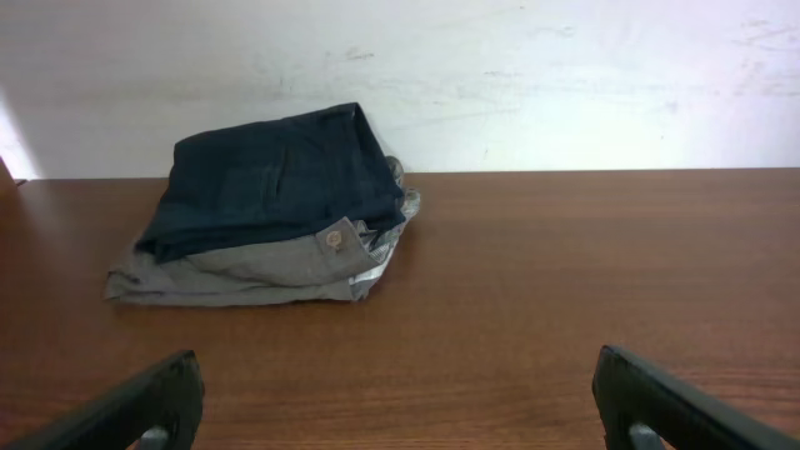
Taken left-right from the claw, the navy garment @ 270,179 is located 143 mm to the left.
Ignoring sideways offset, the navy garment @ 270,179 is ahead of the fingertips along the gripper's pointing direction by 348 mm.
